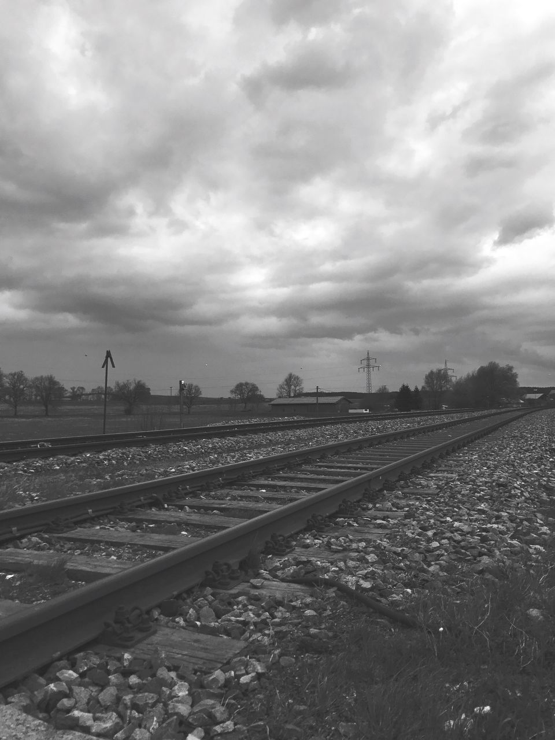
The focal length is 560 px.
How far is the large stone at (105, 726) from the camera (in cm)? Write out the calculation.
Opposite edges: (91, 727), (122, 727)
True size ~ 13.0 cm
Size in the image = 122 - 91 = 31 px
Depth = focal length * true size / size in the image = 560 * 13.0 / 31 = 234.8 cm
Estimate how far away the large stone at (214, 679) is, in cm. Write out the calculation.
Opposite edges: (202, 680), (225, 680)
True size ~ 10.9 cm
Size in the image = 225 - 202 = 23 px
Depth = focal length * true size / size in the image = 560 * 10.9 / 23 = 265.4 cm
